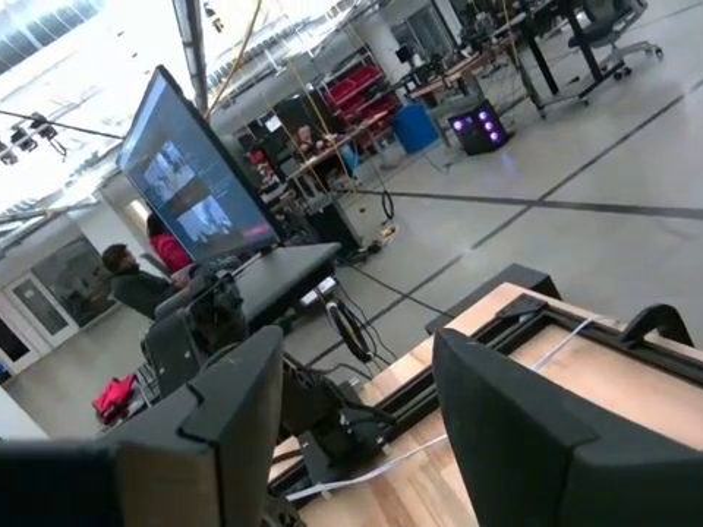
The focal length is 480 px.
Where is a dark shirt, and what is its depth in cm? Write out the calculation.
Pixel: (142, 290)
Edges: (132, 307), (150, 273)
Span in the image = sqrt((150 - 132)^2 + (307 - 273)^2) = 38 px
Actual span: about 25.8 cm
Depth = focal length * actual span / span in the image = 480 * 25.8 / 38 = 325.9 cm
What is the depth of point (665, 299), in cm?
183.2
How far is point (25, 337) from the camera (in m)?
4.555
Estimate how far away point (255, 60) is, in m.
4.823
